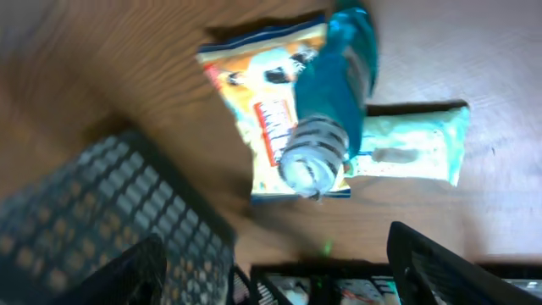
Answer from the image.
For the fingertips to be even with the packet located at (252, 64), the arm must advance 8 in.
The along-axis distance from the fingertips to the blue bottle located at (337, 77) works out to 4 in.
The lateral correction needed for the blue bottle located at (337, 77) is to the right.
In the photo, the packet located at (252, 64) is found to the left of the gripper.
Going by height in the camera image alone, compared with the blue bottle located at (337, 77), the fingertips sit lower.
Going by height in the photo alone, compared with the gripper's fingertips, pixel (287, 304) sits lower.
